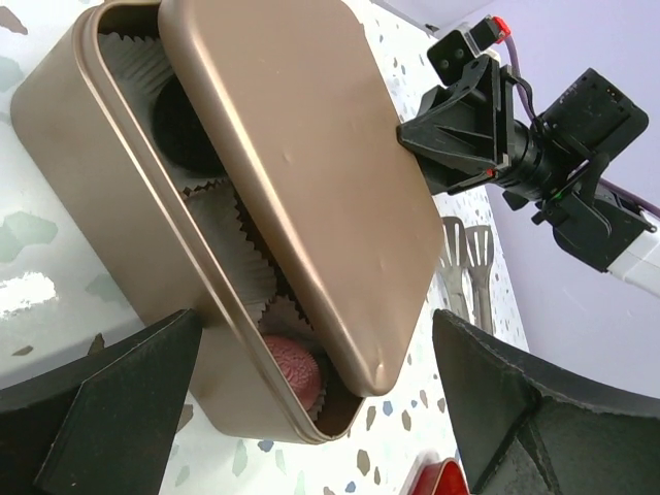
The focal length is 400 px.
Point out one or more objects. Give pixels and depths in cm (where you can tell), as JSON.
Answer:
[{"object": "gold metal box", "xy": [113, 206], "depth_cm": 13.9}, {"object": "black round cookie", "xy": [186, 129]}, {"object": "pink round cookie", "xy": [292, 363], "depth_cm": 16.9}]

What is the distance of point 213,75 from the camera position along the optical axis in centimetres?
12.7

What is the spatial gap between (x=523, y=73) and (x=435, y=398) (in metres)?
0.57

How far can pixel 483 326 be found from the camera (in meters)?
0.50

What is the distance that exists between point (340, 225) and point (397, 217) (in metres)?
0.07

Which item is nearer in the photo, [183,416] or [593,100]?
[183,416]

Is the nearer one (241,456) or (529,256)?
(241,456)

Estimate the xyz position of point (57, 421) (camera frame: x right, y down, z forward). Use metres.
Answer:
(-0.050, 0.030, 0.071)

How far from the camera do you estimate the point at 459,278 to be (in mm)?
457

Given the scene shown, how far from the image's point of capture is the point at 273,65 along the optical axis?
0.16 meters

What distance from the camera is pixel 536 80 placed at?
2.177 ft

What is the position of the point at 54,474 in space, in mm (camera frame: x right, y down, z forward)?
(-50, 40, 70)

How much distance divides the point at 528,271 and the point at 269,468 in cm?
67.3

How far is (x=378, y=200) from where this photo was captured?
212 mm

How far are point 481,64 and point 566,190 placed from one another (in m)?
0.13

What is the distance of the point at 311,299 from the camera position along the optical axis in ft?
0.48

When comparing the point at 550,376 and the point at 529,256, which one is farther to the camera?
the point at 529,256

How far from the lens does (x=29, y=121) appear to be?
138mm
